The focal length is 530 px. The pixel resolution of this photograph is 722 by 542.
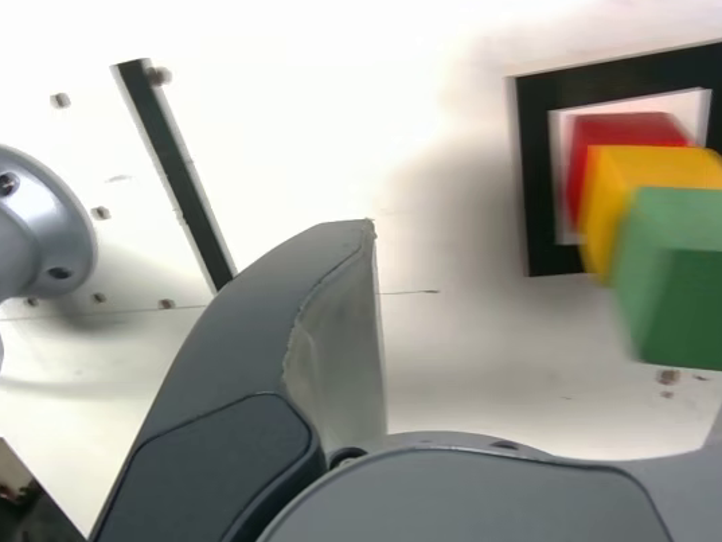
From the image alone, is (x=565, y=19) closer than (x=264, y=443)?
No

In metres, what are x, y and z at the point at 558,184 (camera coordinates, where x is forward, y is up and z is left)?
(0.253, 0.042, -0.096)

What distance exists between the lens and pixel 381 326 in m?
0.323

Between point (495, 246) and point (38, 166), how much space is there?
26.5cm

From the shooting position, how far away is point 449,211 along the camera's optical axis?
0.273m

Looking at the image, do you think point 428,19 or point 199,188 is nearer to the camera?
point 428,19

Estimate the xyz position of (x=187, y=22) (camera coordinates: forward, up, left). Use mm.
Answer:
(247, 117, 81)

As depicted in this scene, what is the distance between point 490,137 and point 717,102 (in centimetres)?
9.6

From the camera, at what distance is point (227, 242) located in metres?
0.312

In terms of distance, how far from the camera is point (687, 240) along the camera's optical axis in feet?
0.429

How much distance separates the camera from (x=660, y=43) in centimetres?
21.3

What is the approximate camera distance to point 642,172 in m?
0.170

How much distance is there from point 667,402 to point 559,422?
0.064 m

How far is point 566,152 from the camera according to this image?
9.62 inches

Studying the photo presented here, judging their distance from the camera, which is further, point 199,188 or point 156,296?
point 156,296

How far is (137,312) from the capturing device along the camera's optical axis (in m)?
0.359

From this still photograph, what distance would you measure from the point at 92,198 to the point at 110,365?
5.63 inches

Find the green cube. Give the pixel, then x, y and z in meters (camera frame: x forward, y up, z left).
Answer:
(702, 280), at (0.130, -0.002, -0.086)
